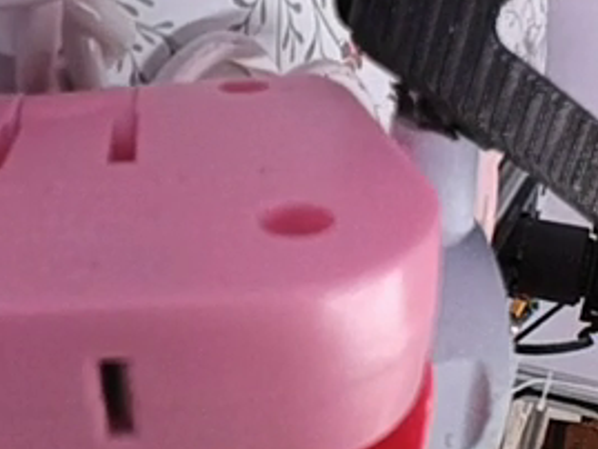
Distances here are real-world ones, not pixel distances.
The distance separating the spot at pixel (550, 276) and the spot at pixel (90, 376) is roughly 55 centimeters.
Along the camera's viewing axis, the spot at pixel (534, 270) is 57 centimeters out.
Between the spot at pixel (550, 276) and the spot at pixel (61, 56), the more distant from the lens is the spot at pixel (550, 276).
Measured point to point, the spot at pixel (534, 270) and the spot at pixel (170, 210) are 55 centimeters apart.
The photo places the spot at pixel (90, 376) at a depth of 5 centimeters.
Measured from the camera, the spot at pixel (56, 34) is 10 centimeters away.
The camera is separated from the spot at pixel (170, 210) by 6 centimeters.
